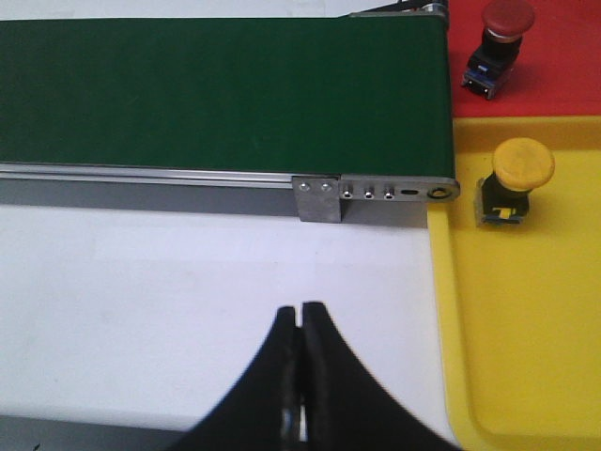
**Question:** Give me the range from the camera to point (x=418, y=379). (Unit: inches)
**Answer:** approx. 12.5 inches

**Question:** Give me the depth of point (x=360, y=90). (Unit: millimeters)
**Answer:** approx. 344 millimeters

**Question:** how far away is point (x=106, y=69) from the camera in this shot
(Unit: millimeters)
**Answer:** approx. 380 millimeters

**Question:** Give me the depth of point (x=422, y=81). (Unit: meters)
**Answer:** approx. 0.342 meters

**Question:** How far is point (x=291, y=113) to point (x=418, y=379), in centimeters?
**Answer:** approx. 20.8 centimeters

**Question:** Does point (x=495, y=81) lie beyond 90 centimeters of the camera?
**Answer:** no

